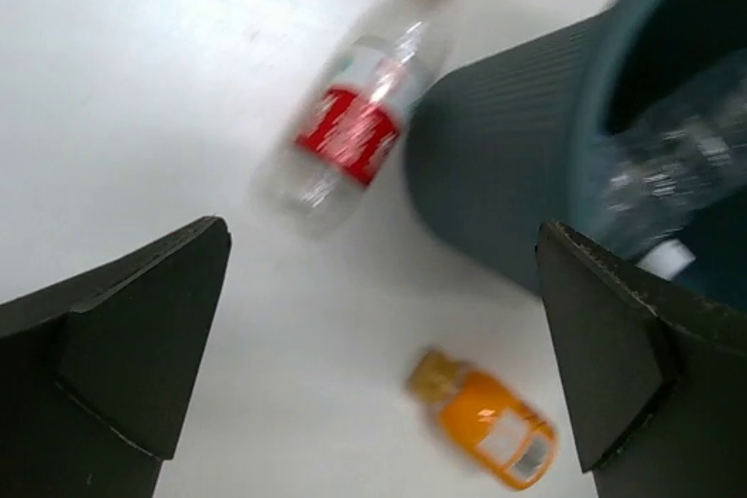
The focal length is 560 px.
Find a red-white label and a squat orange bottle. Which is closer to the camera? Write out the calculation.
Red-white label: at (360, 114), depth ≈ 37.3 cm
Squat orange bottle: at (493, 437), depth ≈ 42.3 cm
Compare the depths: 37.3 < 42.3
Closer to the camera: red-white label
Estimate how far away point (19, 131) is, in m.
0.352
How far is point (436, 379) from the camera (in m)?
0.439
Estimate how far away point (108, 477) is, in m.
0.093
